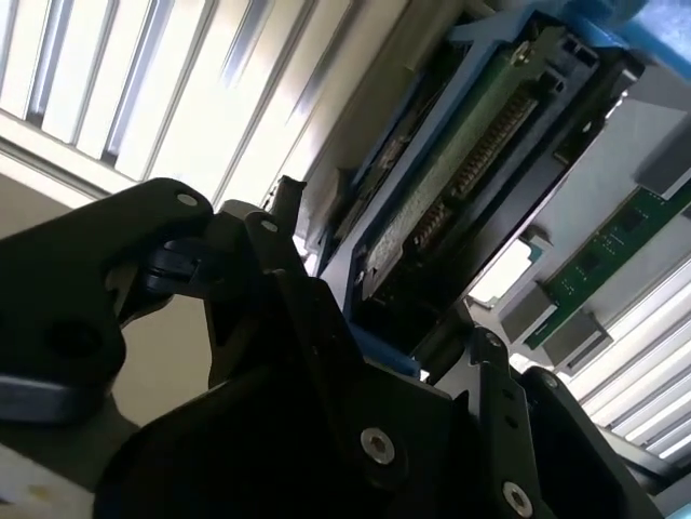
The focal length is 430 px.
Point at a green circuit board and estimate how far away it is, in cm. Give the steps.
Pixel: (641, 216)
Edges: (587, 241), (615, 271)
Size in the image = sqrt((615 - 587)^2 + (271 - 241)^2) = 41 px
Actual size: about 2.3 cm
Depth = focal length * actual size / size in the image = 430 * 2.3 / 41 = 24.1 cm
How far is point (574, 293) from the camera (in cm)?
24.0
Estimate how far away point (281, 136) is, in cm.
23.0
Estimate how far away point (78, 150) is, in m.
0.24
